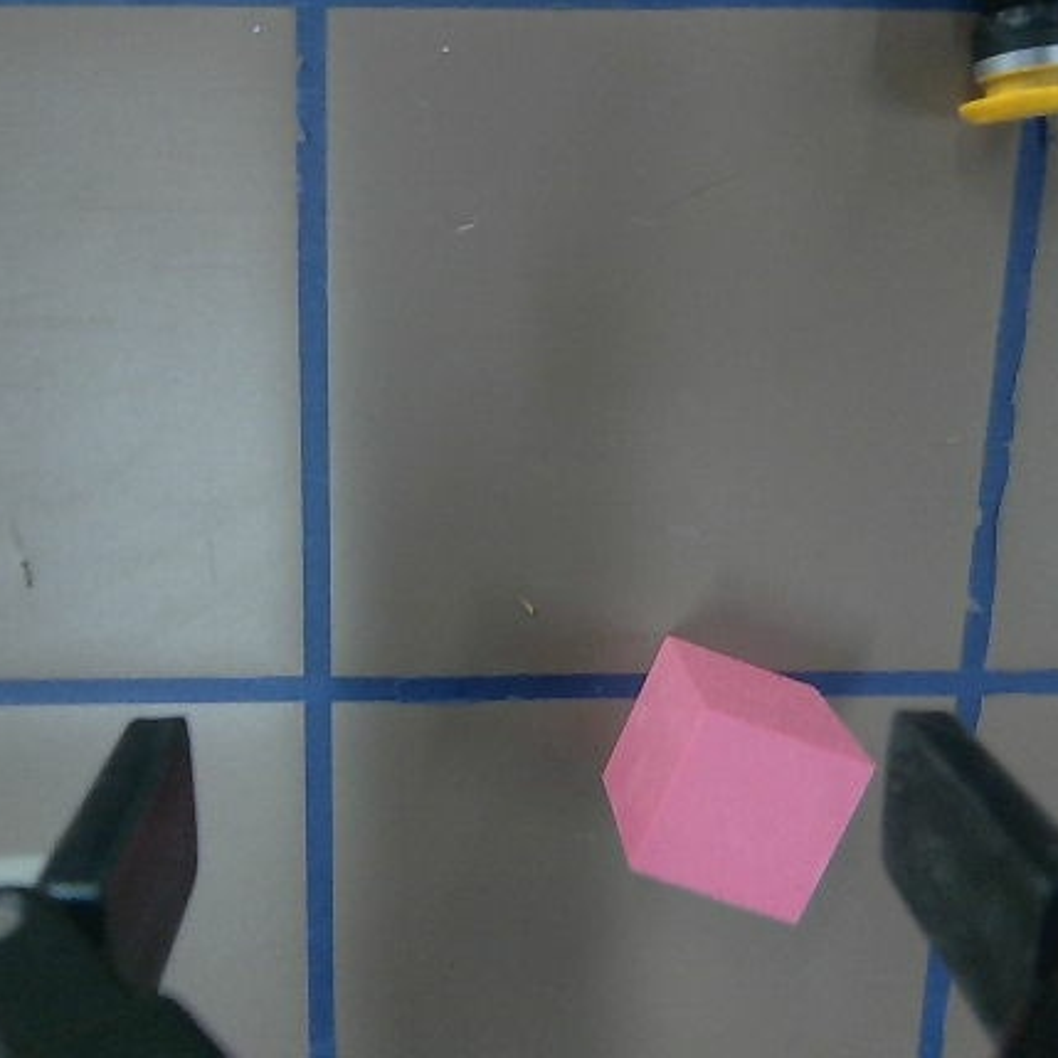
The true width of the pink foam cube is 8.1 centimetres.
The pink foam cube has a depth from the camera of 36.1 centimetres.
